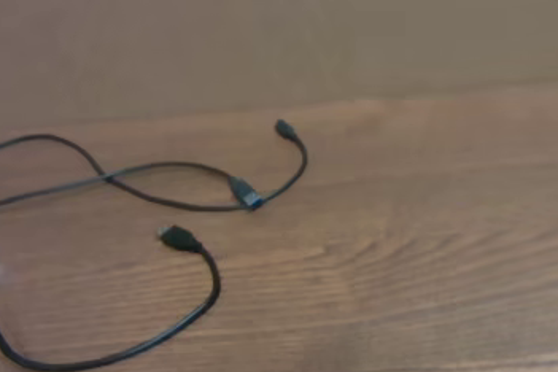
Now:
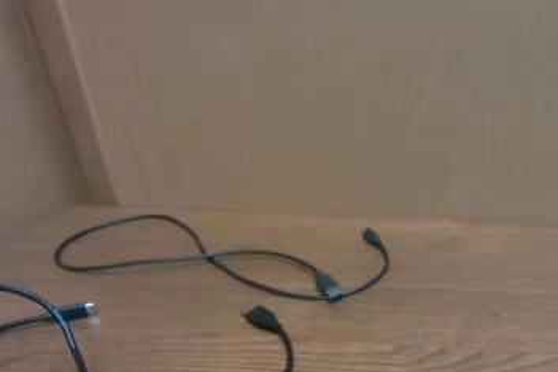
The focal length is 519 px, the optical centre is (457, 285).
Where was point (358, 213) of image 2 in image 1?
[266, 106]
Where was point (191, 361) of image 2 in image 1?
[111, 297]
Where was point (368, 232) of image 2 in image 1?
[280, 125]
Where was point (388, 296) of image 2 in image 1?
[311, 194]
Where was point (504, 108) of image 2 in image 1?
out of view
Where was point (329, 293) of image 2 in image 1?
[247, 200]
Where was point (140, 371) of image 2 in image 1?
[58, 316]
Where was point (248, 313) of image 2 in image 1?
[163, 236]
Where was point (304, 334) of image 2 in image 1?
[227, 249]
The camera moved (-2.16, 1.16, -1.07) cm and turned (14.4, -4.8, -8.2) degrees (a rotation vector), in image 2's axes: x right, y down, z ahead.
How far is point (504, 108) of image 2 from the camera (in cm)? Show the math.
Match in image 1: out of view, so can't triangulate
Depth ≈ 56.3 cm
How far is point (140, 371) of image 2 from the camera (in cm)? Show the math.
Match in image 1: (58, 316)
Lens distortion: too large to triangulate
Depth ≈ 37.9 cm
